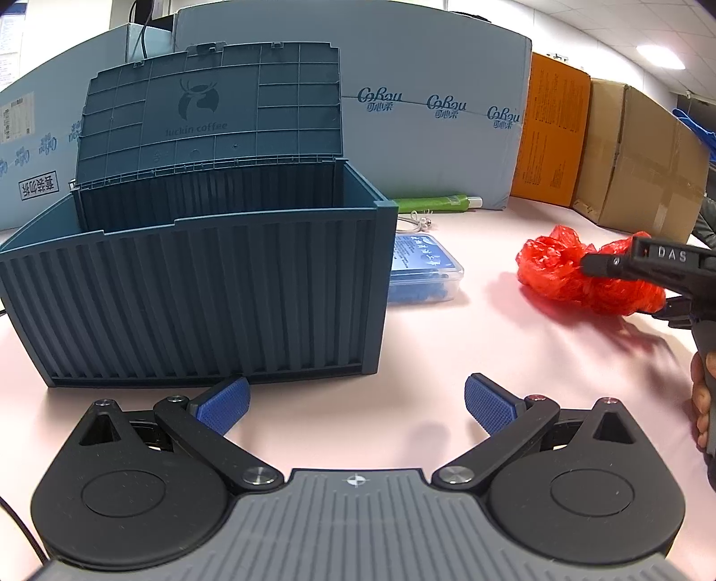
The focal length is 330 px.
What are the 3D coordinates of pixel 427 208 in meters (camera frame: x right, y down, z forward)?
(0.087, -0.113, 0.392)

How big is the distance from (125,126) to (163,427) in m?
0.212

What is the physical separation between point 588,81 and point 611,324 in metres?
0.491

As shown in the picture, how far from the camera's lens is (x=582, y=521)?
36 millimetres

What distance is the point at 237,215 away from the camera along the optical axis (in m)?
0.114

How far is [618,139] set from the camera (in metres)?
0.375

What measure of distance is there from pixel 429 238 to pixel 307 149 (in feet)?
0.404

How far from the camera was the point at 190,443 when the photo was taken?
0.226 ft

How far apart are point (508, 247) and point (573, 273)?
12.2cm

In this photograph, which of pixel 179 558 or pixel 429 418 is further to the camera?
pixel 429 418

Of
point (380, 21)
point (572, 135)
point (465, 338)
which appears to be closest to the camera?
point (465, 338)

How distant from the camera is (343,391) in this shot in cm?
16.4

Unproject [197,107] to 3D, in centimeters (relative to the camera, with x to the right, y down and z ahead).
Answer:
(-10.8, -13.1, 18.1)

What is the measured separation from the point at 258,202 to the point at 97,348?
136 millimetres

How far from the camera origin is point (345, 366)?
0.551ft

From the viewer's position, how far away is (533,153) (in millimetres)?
486

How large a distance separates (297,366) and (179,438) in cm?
9.0

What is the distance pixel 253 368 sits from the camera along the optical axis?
0.514 ft

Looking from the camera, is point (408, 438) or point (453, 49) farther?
point (453, 49)

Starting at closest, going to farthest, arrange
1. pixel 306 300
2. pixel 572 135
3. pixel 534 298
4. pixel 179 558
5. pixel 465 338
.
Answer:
pixel 179 558 → pixel 306 300 → pixel 465 338 → pixel 534 298 → pixel 572 135

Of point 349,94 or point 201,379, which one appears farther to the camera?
point 349,94

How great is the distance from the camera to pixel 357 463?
0.130 m

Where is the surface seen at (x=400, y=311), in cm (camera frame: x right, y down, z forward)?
(3.0, 0.7, 22.4)
